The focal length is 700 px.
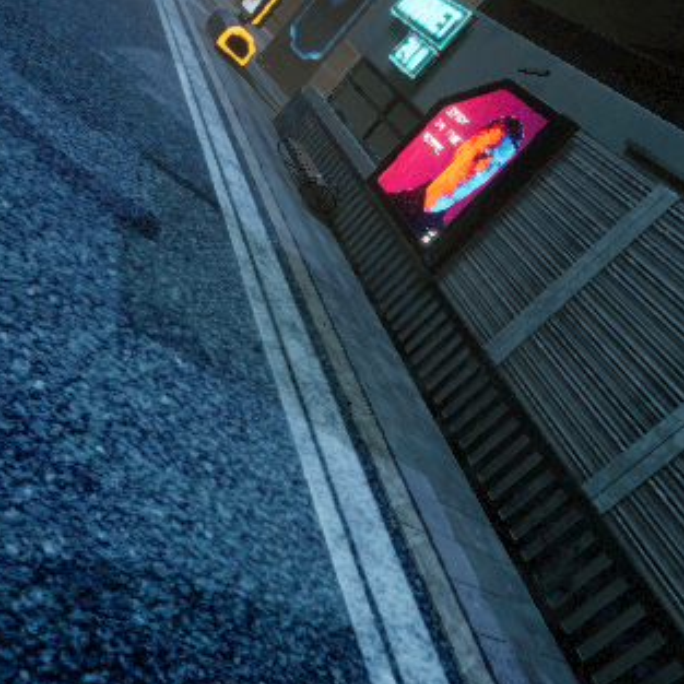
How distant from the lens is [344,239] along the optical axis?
31.6 ft

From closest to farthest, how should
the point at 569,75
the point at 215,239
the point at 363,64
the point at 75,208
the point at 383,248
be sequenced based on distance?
the point at 75,208 → the point at 215,239 → the point at 569,75 → the point at 383,248 → the point at 363,64

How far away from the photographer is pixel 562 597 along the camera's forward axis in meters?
5.05

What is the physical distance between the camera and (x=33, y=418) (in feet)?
9.61

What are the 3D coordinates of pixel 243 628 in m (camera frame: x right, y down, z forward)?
(-0.40, 1.19, 2.85)

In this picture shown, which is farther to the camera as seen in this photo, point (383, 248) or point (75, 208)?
point (383, 248)

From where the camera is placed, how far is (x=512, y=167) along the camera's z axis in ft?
25.1

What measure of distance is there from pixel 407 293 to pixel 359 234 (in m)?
1.66

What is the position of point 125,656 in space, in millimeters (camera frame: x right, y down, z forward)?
(-723, 1068, 2358)

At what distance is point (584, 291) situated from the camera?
6265 mm

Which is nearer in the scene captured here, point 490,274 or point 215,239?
point 215,239

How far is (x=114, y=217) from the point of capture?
5029mm

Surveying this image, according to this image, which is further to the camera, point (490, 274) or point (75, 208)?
point (490, 274)

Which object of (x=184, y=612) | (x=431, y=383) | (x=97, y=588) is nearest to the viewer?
(x=97, y=588)

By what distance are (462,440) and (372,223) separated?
12.6 feet

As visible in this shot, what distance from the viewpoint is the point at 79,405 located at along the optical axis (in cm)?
320

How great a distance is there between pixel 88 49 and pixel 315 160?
419 cm

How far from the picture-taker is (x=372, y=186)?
9642 millimetres

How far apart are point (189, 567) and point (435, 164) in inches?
280

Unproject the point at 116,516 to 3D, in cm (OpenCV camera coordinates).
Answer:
(-89, 71, 283)

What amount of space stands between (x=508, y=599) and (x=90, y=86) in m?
5.88

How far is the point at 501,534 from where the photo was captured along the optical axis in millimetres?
5692

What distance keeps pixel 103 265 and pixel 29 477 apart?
198 centimetres
